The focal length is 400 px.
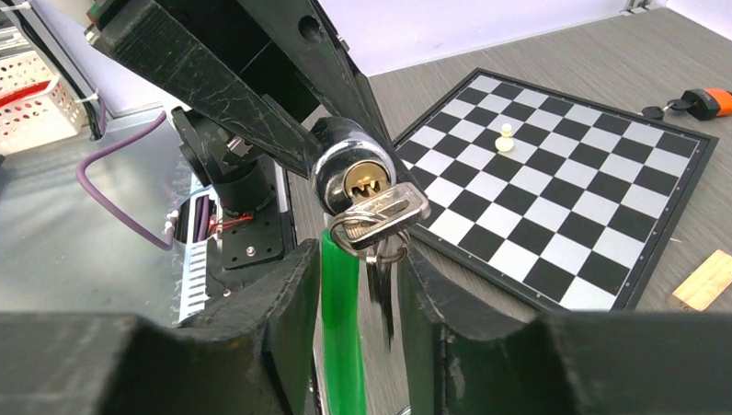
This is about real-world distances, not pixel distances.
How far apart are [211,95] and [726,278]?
1.451ft

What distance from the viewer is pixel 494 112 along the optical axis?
1.750ft

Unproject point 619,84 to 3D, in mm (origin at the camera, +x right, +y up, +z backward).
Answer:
(368, 179, -572)

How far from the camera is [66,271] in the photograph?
46.9cm

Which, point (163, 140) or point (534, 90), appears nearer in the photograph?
point (534, 90)

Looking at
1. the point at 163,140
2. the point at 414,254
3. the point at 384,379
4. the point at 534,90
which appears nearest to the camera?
the point at 414,254

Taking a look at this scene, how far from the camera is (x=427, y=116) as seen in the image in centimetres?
54.6

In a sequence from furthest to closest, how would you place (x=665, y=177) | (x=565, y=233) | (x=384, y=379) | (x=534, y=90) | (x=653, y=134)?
1. (x=534, y=90)
2. (x=653, y=134)
3. (x=665, y=177)
4. (x=565, y=233)
5. (x=384, y=379)

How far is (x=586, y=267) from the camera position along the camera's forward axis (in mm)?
368

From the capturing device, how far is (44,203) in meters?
0.556

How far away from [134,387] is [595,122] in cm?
56.6

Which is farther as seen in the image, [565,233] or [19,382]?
[565,233]

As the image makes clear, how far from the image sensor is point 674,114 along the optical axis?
51.3 centimetres

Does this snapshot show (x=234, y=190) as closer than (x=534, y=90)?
Yes

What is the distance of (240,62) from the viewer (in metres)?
0.154

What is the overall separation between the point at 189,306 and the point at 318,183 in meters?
0.380

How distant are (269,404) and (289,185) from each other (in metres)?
0.459

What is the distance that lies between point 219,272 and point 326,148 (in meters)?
0.381

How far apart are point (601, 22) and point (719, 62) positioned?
191mm

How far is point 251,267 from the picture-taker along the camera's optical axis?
43.7cm

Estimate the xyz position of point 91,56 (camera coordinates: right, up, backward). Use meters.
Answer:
(-0.431, 0.236, -0.615)

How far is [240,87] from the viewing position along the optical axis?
140 millimetres

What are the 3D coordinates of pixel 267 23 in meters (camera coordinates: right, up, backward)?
(-0.033, 0.062, -0.132)
